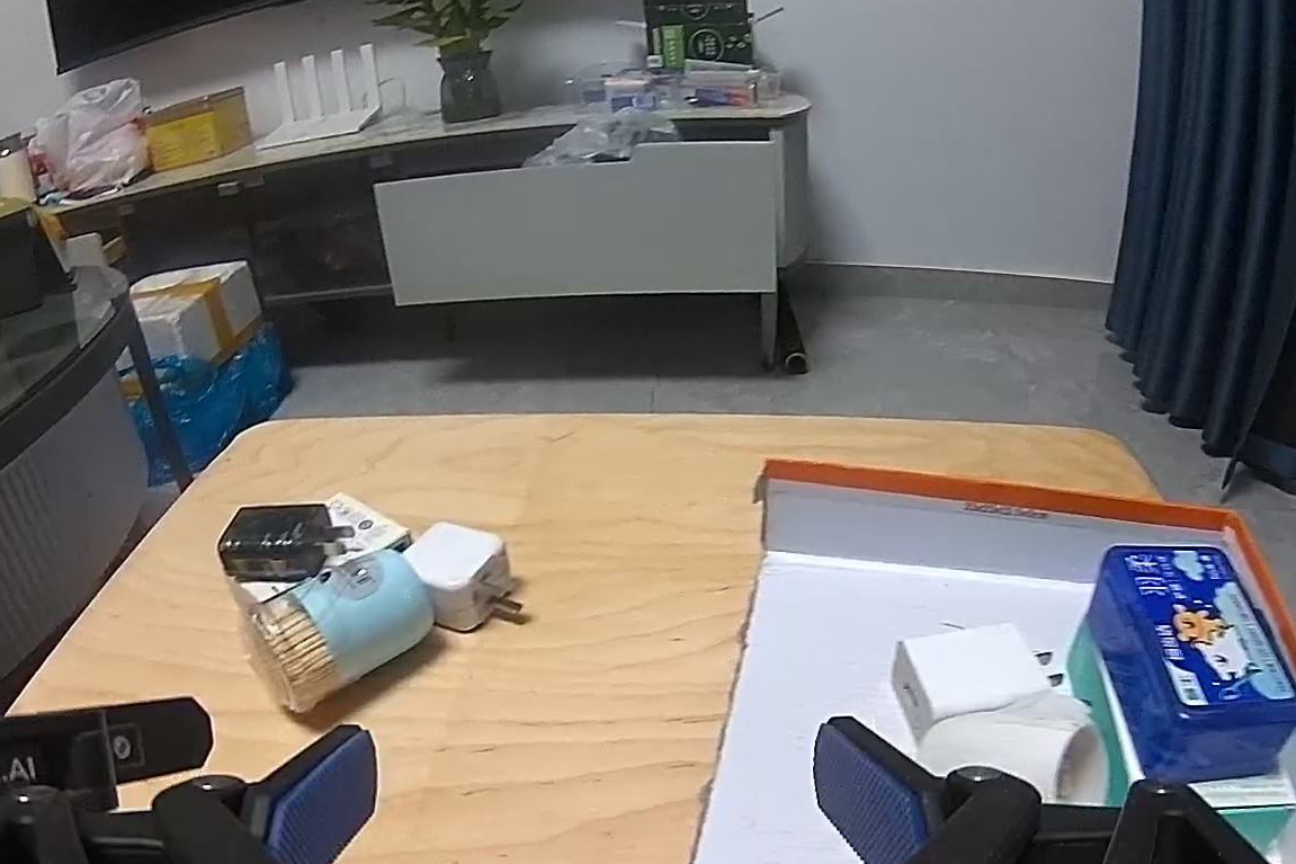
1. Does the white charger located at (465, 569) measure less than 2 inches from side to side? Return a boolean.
True
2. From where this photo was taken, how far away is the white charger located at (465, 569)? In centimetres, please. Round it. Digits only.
34
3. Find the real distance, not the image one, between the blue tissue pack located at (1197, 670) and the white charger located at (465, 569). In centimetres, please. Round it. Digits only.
27
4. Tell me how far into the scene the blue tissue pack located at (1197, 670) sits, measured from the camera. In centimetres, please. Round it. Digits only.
20
